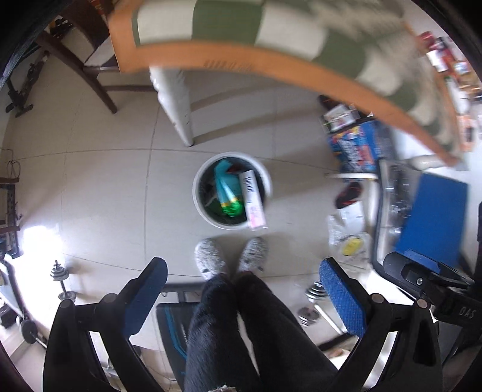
Along the camera's viewing axis, the white round trash bin at (201, 184) is 542 millimetres out.
Along the camera's viewing axis, the white toothpaste box at (252, 196) is 531 millimetres out.
Along the camera's viewing axis, pixel (179, 331) is 653 millimetres out.
Along the camera's viewing axis, pixel (339, 113) is 699 millimetres out.
Along the camera's viewing axis, pixel (96, 206) is 669 millimetres out.
Along the camera's viewing axis, pixel (372, 285) is 836 millimetres out.
